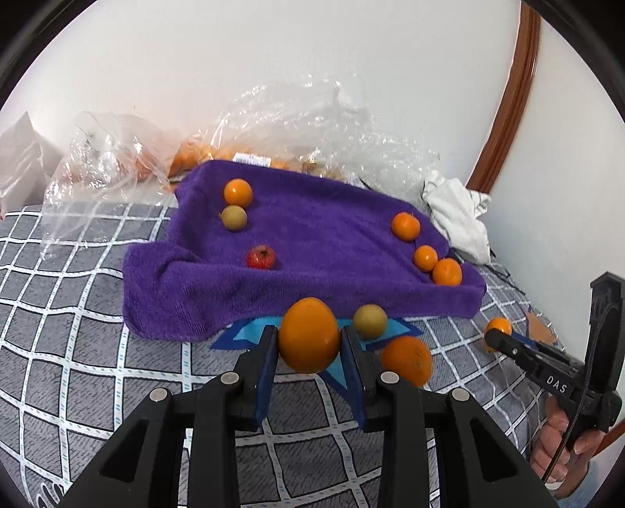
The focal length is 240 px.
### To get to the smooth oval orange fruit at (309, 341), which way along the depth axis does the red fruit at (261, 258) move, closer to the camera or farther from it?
closer

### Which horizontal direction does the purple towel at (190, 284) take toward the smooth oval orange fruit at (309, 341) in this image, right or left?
right

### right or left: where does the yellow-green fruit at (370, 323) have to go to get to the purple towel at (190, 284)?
left

